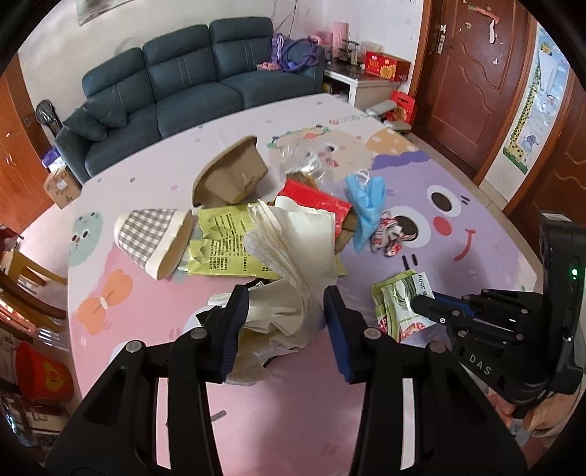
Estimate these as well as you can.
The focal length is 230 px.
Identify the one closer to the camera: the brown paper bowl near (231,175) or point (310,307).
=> Point (310,307).
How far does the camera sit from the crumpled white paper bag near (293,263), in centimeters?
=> 12.6 centimeters.
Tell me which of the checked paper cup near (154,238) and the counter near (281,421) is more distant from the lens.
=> The checked paper cup.
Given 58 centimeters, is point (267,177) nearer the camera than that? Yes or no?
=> Yes.
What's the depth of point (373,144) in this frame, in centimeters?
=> 38.2 centimeters.
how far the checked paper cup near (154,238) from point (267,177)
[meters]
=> 0.179 meters.
